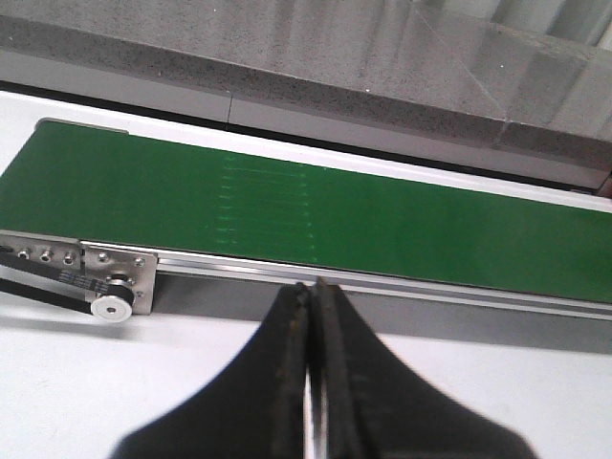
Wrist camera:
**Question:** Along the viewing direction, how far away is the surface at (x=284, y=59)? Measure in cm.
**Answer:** roughly 62.9 cm

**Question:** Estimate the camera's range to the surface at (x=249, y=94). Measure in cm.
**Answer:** roughly 60.7 cm

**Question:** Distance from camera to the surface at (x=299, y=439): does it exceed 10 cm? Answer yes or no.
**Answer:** no

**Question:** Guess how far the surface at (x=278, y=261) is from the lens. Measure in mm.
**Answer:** roughly 364 mm

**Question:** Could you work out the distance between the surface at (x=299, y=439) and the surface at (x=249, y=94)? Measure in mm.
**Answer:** roughly 575 mm

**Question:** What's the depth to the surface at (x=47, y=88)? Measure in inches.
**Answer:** roughly 23.4 in

